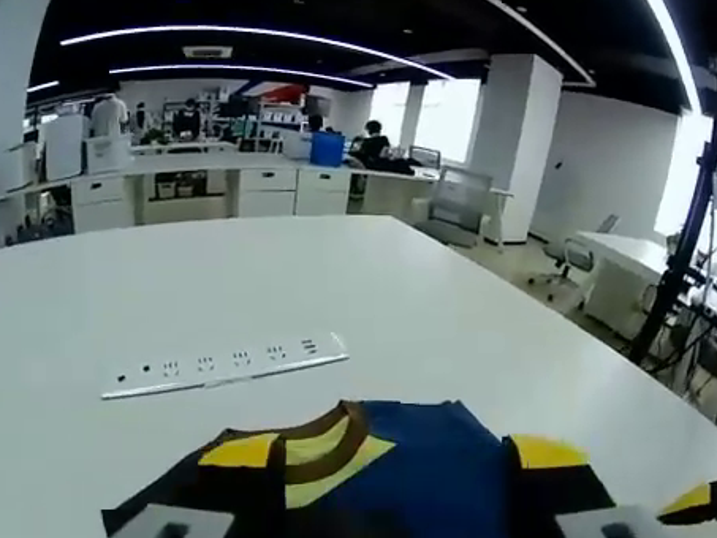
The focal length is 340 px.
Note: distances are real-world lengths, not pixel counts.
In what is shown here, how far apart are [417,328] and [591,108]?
15.832ft

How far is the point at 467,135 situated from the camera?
467.4cm

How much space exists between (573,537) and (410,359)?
34.9 centimetres

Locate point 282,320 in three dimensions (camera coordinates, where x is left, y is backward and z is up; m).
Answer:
(0.101, -0.433, -0.067)

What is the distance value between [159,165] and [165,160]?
0.248 m

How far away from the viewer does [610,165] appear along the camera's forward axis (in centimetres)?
327.6

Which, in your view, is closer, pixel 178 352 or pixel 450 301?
pixel 178 352

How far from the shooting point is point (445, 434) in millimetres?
273

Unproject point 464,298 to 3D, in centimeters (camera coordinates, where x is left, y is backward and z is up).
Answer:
(-18.4, -56.2, -4.9)

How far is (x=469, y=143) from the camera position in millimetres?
4650

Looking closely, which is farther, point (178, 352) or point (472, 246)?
point (472, 246)

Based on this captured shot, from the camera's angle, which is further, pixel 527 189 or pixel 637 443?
pixel 527 189

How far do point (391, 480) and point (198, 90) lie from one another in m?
6.706

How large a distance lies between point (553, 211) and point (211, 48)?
5.999 meters

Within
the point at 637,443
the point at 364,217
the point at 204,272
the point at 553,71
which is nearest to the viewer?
the point at 637,443

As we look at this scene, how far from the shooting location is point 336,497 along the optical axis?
8.07 inches

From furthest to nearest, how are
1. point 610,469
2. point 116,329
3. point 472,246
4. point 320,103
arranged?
point 320,103 > point 472,246 > point 116,329 > point 610,469

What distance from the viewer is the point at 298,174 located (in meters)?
2.214

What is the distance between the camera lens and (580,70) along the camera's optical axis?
294.0 cm

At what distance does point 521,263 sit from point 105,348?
148.11 inches

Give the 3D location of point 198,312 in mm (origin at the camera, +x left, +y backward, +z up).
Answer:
(221, -421, -55)

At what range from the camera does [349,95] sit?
605.5cm

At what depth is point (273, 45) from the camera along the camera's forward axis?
186.00 inches
